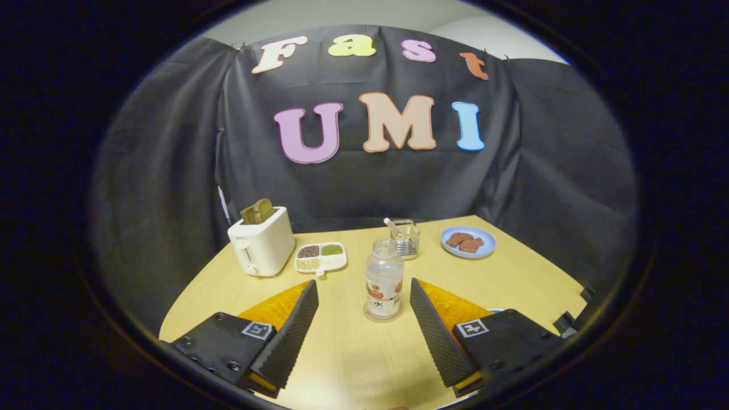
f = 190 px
What's the distance to the bottle from the camera position? No need to be exact.
10 inches
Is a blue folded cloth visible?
Nope
How much deeper does the spot at pixel (408,243) sit in the image than the spot at pixel (377,273)? No need to be exact.
9 inches
What's the distance to the white tray from the camera position? No need to be exact.
20 inches
How far does the spot at pixel (442,180) lie from the point of view of this shot? No need to be exact.
33 inches
